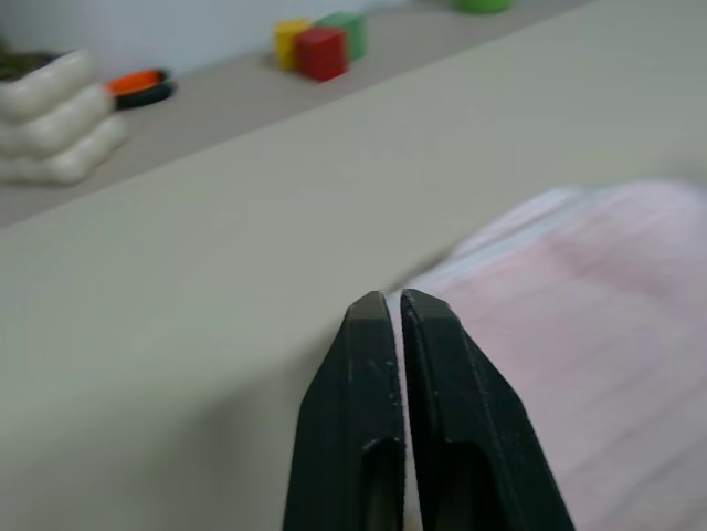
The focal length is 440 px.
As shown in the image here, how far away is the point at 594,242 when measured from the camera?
0.667 ft

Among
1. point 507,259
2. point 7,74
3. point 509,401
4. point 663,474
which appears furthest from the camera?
point 7,74

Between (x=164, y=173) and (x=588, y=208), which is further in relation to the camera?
(x=164, y=173)

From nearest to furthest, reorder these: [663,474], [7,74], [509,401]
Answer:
1. [509,401]
2. [663,474]
3. [7,74]

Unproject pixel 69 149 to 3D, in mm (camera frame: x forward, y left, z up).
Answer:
(335, 222, 90)

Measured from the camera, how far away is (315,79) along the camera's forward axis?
1.436ft

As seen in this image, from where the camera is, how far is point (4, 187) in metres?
0.35

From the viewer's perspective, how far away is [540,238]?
0.20m

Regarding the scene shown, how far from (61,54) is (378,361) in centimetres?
39.6

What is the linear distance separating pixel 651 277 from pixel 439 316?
16.2 centimetres

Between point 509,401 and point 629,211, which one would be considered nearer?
point 509,401

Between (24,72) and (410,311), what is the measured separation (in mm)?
372

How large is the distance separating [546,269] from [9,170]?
1.312 ft

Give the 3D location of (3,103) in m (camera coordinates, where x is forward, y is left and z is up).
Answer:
(0.301, 0.245, 0.114)

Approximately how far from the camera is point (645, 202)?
22.0 cm

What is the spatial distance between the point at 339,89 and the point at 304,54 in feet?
0.18

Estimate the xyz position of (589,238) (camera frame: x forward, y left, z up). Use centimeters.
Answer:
(20.5, -11.1, 1.3)

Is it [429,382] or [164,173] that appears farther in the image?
[164,173]

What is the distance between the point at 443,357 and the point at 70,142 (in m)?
0.37

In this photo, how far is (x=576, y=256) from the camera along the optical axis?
0.654ft

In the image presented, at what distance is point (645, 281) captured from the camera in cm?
19.1

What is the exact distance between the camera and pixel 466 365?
6.8cm

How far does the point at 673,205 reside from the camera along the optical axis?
220mm
